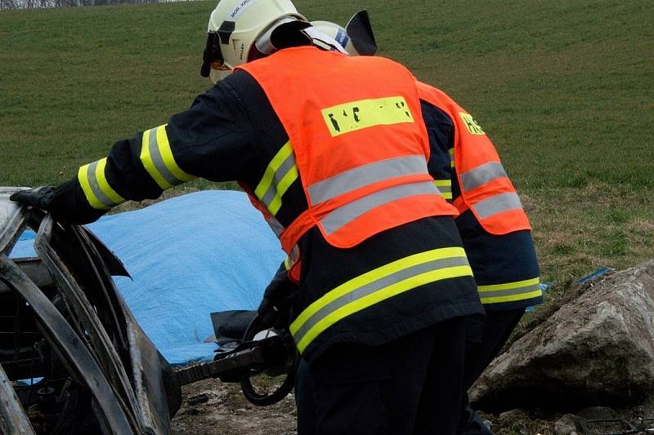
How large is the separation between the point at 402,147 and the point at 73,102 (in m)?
20.1

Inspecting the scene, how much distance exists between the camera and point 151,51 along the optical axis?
94.8 ft

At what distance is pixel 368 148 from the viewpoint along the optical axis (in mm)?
2559

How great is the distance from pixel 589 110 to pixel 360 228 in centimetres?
1579

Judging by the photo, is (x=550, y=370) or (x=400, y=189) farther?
(x=550, y=370)

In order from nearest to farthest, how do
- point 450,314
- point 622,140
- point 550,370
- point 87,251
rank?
point 450,314, point 87,251, point 550,370, point 622,140

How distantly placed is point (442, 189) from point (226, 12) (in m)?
0.94

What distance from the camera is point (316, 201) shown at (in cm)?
254

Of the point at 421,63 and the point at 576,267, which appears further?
the point at 421,63

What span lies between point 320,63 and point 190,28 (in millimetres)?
30461

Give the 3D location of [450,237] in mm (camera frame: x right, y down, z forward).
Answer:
(355, 59, 2600)

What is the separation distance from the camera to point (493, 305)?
126 inches

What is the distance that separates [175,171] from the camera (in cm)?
263

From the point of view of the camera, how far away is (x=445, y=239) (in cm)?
258

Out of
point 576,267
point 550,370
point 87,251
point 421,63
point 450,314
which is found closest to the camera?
point 450,314

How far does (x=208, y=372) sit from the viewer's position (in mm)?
3393

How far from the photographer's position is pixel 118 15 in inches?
1373

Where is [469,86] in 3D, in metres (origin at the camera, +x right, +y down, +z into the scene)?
(3.44, -3.18, 21.72)

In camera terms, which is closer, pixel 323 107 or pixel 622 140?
pixel 323 107

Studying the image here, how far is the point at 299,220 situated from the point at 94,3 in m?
49.1

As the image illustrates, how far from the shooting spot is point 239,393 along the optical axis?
4879 mm

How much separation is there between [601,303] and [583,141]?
1053 centimetres

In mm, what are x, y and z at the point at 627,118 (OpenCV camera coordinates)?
(5352, -1762, 16031)
